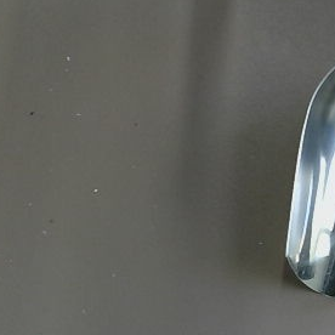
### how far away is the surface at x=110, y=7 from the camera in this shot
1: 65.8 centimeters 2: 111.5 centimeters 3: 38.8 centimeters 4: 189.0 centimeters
3: 38.8 centimeters

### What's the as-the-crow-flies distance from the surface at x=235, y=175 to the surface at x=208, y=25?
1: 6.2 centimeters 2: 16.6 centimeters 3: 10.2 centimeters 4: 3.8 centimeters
3: 10.2 centimeters

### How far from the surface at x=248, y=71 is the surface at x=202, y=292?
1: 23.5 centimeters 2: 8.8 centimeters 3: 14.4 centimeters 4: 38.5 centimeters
3: 14.4 centimeters

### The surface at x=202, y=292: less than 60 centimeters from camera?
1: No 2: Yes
2: Yes

